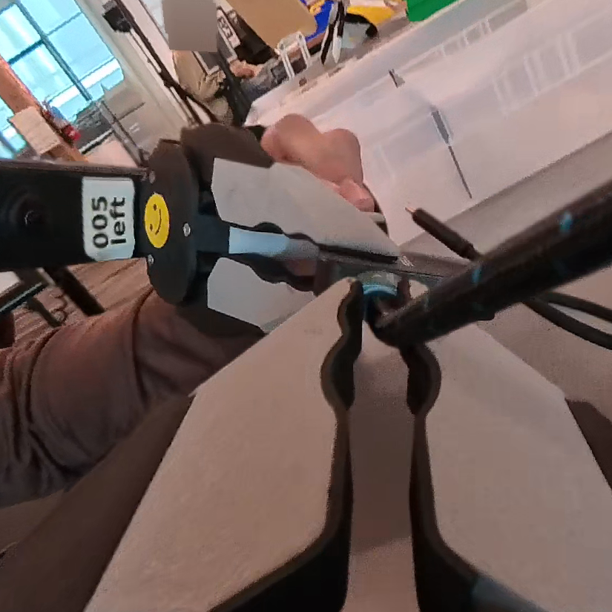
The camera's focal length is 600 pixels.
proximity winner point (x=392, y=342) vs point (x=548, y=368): point (x=392, y=342)
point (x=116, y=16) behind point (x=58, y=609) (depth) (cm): 518.6
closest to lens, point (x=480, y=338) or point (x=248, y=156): point (x=480, y=338)
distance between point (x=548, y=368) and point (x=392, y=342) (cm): 18.2
